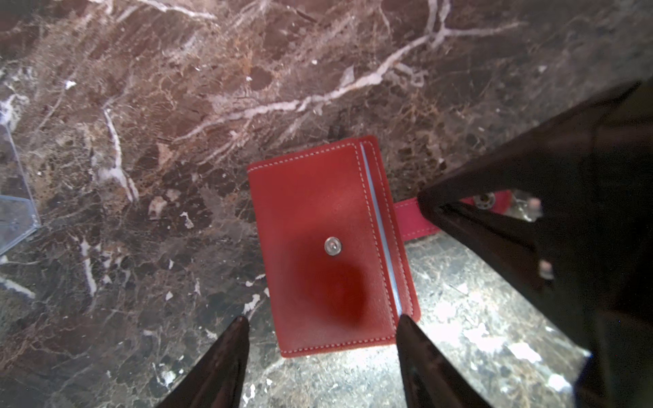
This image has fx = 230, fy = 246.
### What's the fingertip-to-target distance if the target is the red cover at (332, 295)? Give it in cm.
2.9

